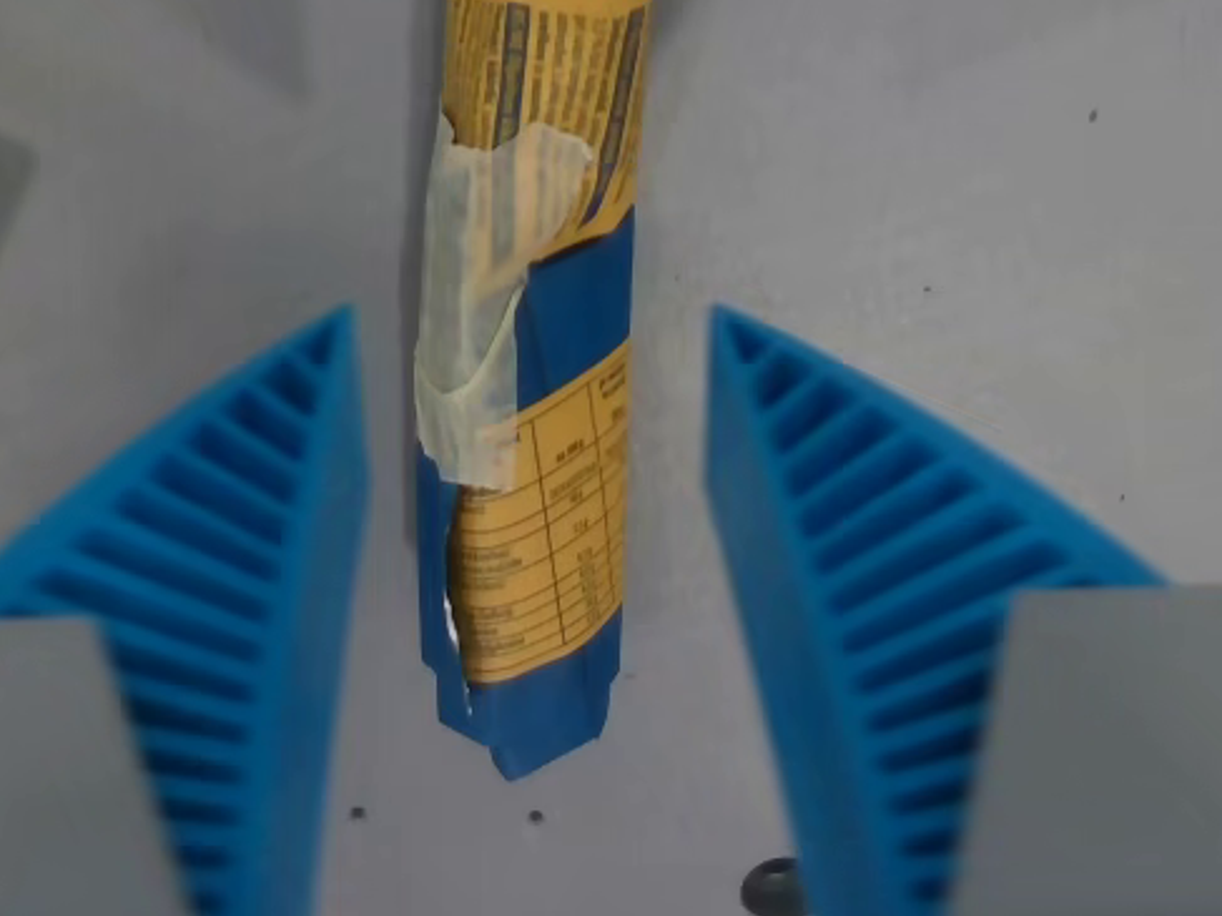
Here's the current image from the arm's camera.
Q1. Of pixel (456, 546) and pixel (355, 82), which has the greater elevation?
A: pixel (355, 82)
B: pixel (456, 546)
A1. B: pixel (456, 546)

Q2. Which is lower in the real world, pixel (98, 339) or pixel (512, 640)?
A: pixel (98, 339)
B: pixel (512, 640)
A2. A: pixel (98, 339)

